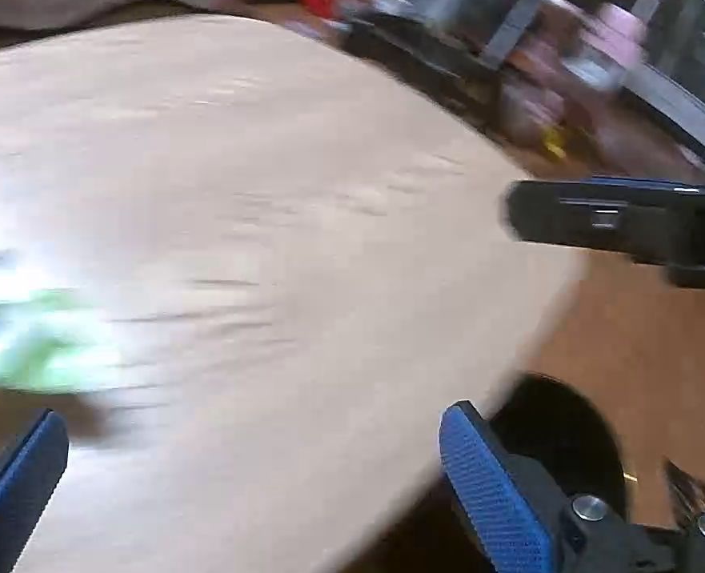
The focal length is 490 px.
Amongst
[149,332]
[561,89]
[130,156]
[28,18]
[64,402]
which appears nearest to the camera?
[64,402]

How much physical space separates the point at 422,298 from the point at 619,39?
72.93 inches

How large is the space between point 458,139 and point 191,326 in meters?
0.325

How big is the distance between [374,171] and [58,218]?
8.87 inches

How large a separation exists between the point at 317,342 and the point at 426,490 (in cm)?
9.0

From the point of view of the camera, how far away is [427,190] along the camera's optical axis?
1.206ft

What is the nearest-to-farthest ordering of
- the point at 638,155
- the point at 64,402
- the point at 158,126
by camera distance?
the point at 64,402
the point at 158,126
the point at 638,155

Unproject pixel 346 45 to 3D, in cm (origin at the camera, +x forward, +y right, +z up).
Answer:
(130.7, 0.6, 69.3)

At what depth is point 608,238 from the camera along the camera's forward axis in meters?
0.123

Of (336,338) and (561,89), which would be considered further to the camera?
(561,89)

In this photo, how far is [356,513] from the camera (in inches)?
7.42

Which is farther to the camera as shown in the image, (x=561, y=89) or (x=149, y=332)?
(x=561, y=89)

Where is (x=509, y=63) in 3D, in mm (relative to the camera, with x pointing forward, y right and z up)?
(1470, 554, 723)

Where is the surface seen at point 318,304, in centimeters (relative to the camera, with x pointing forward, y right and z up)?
(25.9, -1.8, -0.9)

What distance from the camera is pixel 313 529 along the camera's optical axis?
178 mm

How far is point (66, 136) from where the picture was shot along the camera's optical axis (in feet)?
0.983

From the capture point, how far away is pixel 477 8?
1.292 m

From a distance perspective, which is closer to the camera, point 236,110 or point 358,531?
point 358,531

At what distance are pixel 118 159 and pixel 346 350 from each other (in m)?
0.200

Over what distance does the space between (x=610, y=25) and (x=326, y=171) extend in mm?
1817

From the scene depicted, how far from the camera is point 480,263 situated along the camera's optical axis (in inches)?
12.76

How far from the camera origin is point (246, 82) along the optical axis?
0.418m

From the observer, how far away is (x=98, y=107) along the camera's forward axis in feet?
1.096
